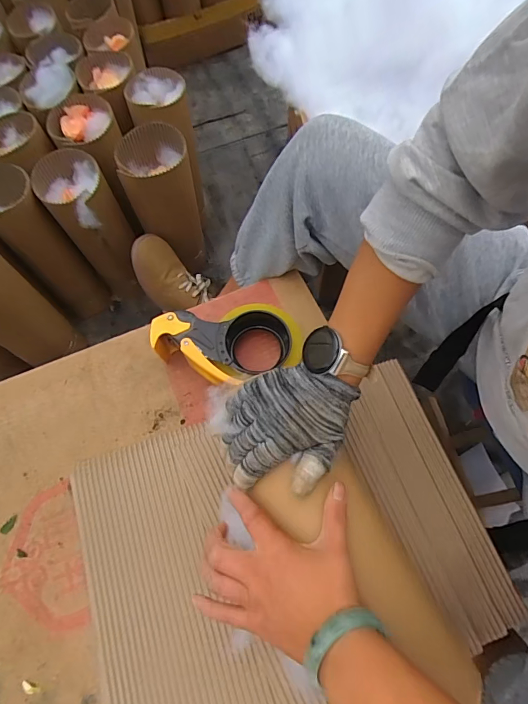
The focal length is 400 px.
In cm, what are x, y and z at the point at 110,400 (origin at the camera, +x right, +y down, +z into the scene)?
(-18.8, 5.9, 48.9)

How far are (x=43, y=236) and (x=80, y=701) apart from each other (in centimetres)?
56.2

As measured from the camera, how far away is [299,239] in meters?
0.47

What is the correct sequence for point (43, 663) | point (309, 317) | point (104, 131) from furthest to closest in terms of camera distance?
point (104, 131) > point (309, 317) > point (43, 663)

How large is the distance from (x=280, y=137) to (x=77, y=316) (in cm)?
63.9

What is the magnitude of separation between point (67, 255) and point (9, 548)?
0.43 meters

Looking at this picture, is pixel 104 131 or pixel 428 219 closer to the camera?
pixel 428 219

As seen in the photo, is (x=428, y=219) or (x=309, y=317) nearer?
(x=428, y=219)

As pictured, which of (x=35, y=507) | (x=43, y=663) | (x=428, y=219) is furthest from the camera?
(x=35, y=507)

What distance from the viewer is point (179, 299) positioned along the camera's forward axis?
670mm

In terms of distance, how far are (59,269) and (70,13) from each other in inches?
16.06

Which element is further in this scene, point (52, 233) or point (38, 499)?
point (52, 233)

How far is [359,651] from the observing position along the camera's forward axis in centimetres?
24.2

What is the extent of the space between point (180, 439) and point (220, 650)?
20.6 centimetres

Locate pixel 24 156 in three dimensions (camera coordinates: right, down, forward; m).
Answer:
(-0.329, -0.268, 0.550)

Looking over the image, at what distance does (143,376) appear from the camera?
0.50m

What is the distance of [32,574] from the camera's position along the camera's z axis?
41.3cm

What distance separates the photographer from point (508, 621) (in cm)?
38.9

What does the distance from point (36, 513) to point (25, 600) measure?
0.270 ft

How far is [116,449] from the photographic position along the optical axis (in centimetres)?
46.2

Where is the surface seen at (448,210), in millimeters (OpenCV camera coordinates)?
(127, -97, 275)

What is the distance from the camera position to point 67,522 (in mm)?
433

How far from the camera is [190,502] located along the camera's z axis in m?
0.42
